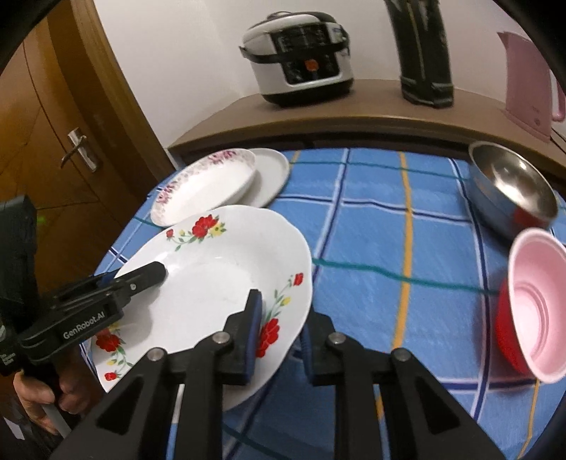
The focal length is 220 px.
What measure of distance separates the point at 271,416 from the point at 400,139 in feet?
1.224

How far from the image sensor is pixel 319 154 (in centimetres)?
30.0

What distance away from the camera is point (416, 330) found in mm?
123

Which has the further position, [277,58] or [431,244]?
[277,58]

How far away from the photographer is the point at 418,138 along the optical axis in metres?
0.251

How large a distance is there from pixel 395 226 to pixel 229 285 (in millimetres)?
157

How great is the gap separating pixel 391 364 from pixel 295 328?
0.044 m

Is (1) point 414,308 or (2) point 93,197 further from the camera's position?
(2) point 93,197

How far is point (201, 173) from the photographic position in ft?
1.122

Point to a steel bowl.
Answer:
[513, 188]

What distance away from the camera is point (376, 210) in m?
0.202

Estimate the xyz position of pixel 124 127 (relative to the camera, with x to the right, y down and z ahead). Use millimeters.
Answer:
(-348, -263, 356)

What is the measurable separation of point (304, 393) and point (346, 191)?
8.01 inches

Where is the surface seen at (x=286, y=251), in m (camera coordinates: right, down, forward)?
(0.006, 0.006, 0.135)

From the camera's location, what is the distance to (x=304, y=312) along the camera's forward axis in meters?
0.093

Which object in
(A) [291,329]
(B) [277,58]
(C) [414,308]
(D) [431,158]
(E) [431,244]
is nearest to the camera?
(A) [291,329]

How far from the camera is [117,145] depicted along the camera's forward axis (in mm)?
417

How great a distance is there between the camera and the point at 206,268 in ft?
0.568
